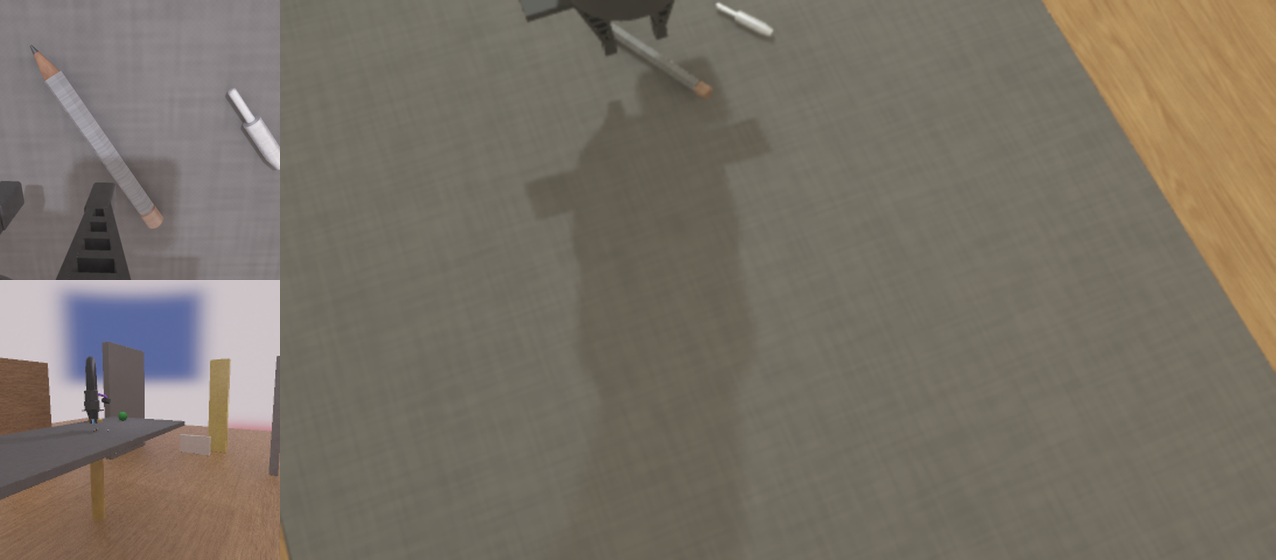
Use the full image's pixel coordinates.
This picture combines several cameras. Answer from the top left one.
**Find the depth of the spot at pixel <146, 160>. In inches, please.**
6.0 inches

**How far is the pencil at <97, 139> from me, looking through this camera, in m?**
0.139 metres

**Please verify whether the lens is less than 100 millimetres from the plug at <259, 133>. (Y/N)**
N

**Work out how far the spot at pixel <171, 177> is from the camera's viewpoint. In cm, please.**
15.5 centimetres

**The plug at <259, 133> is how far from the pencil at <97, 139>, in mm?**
73 millimetres

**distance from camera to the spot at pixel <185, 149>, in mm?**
150 millimetres

